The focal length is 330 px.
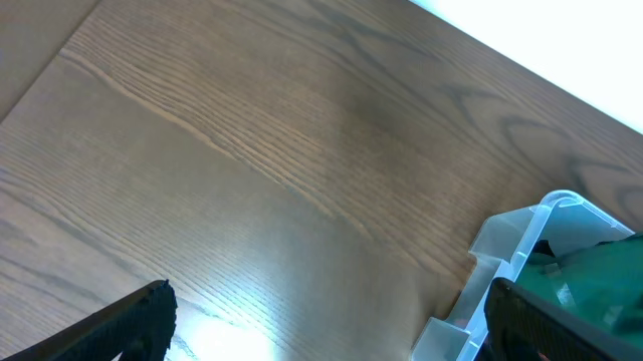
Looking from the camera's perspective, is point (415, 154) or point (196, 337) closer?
point (196, 337)

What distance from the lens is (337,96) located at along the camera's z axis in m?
0.478

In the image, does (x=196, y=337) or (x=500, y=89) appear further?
(x=500, y=89)

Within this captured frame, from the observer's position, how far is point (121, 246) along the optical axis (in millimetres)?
425

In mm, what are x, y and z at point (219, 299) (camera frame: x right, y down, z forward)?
(-135, 156, 426)

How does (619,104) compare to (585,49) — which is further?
(619,104)

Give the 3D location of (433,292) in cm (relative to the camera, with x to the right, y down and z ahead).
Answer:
(15.5, 15.5, 45.1)

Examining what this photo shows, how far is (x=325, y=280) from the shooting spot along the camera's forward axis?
441 mm

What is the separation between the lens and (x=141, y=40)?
1.523 ft

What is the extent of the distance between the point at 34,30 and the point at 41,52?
3.4cm

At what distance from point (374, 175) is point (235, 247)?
215mm

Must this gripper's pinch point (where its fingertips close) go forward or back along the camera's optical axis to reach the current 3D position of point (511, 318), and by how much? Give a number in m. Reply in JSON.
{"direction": "back", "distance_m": 0.018}

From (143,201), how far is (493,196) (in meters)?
0.495

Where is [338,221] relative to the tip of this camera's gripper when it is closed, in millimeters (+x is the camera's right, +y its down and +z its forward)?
(23, 22, 358)

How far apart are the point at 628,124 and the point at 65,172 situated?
83.1cm

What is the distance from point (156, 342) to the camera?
0.293ft

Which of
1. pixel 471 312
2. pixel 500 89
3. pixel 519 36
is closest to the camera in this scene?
pixel 471 312

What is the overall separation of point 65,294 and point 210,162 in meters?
0.246

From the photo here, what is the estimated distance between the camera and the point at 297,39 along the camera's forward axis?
48.5 cm

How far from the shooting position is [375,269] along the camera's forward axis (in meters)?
0.449

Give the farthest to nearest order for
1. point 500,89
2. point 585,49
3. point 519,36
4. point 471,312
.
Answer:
point 500,89 → point 519,36 → point 585,49 → point 471,312

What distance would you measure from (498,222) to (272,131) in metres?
0.333

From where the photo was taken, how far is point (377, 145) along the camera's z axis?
0.473 m

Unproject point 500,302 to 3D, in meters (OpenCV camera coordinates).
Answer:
(0.046, 0.031, 0.083)

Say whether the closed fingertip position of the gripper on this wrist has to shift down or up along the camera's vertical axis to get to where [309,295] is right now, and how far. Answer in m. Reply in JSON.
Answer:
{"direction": "down", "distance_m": 0.120}

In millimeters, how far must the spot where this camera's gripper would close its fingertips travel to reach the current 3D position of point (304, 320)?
370

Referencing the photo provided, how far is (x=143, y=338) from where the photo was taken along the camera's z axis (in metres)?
0.084
